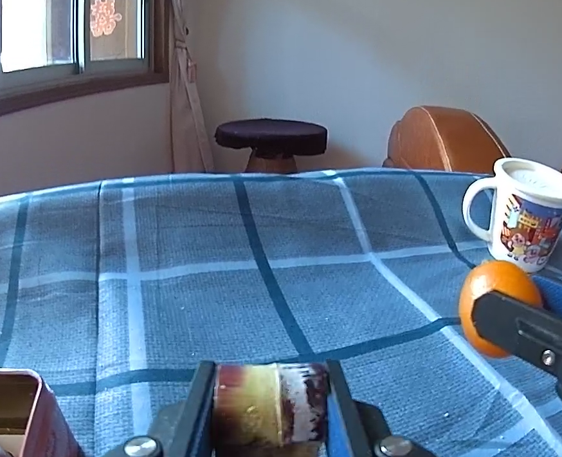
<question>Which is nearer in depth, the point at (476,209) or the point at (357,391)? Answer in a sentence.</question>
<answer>Of the point at (476,209) and the point at (357,391), the lower depth value goes to the point at (357,391).</answer>
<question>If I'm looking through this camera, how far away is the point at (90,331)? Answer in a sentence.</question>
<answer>Seen from the camera, the point at (90,331) lies at a depth of 237 mm.</answer>
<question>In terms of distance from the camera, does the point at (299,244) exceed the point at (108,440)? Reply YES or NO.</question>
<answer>YES</answer>
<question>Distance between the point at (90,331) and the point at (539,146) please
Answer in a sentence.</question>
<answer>The actual distance between the point at (90,331) and the point at (539,146) is close to 2712 mm.</answer>
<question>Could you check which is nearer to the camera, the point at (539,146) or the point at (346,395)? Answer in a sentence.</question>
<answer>Of the point at (539,146) and the point at (346,395), the camera is closer to the point at (346,395).</answer>
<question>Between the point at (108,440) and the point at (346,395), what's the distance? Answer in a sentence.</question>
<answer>The Euclidean distance from the point at (108,440) to the point at (346,395) measures 138 mm.</answer>
